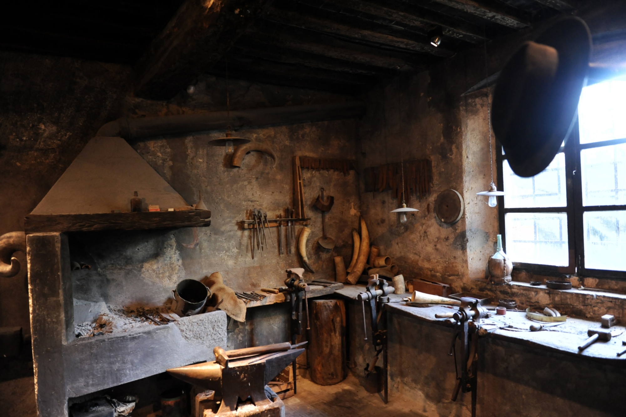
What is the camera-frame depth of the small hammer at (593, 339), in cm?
300.2
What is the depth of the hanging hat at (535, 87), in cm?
95.6
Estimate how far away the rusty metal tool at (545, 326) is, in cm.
336.1
